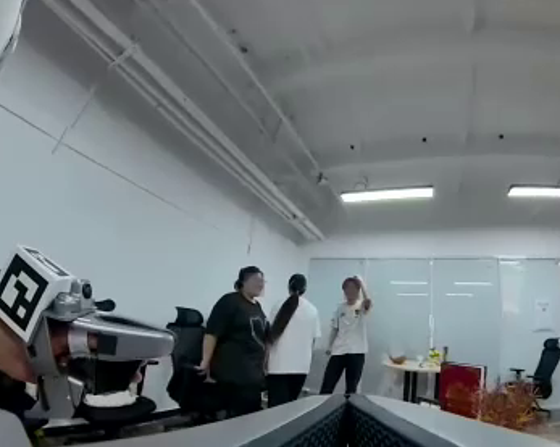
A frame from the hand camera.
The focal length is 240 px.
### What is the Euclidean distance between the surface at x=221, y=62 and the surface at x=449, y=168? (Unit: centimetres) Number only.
339.2

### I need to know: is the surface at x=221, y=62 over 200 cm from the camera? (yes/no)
yes

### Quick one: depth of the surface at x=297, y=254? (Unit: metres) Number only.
4.586

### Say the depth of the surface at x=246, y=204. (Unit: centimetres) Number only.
367.3

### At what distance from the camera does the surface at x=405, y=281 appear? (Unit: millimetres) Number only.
3425

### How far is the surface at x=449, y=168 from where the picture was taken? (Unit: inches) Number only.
124.6

